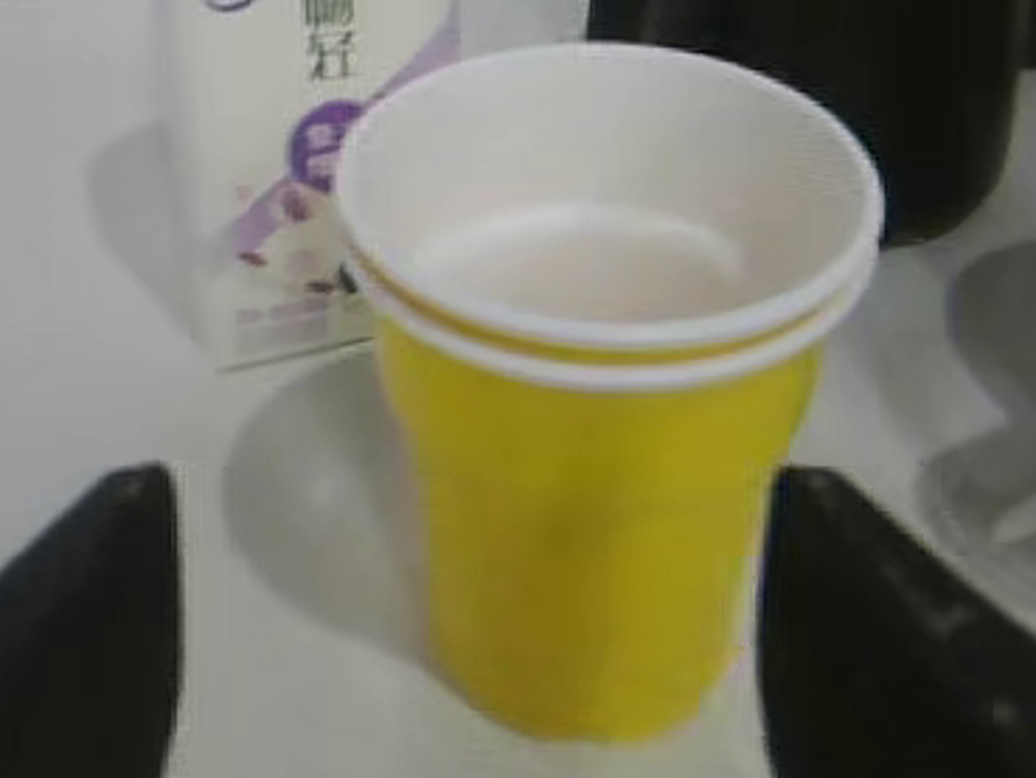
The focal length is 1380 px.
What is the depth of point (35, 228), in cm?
32.2
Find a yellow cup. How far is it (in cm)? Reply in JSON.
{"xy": [602, 386], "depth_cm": 15.5}
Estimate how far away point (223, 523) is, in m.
0.24
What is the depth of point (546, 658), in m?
0.19
